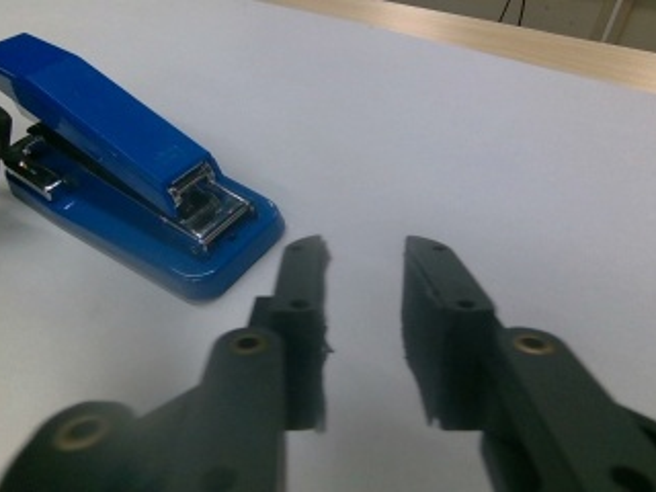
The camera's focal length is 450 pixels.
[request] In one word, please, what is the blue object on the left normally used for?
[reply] Stapling
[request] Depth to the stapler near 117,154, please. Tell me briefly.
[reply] Somewhere near 150 mm.
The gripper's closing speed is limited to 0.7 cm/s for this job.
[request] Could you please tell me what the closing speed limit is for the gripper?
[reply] The gripper's closing speed is limited to 0.7 cm/s.
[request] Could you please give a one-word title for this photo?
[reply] Stapler
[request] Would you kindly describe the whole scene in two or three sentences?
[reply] A blue stapler rests on a plain white surface at the left of the view. Two dark gripper fingers reach in from the bottom edge, with an open gap between them. A strip of light wood-coloured edging runs along the top right.
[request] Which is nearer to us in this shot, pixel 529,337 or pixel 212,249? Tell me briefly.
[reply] Pixel 529,337.
